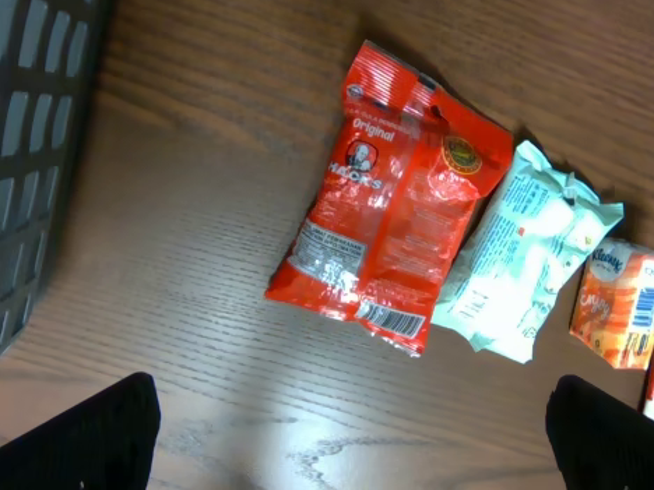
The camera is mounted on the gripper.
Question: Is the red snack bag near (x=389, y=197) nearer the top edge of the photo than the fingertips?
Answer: yes

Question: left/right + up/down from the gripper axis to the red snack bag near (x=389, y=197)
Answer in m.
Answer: 0.024 to the right, then 0.022 down

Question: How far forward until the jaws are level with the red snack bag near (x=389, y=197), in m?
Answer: 0.177

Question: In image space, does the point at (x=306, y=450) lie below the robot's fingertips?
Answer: yes

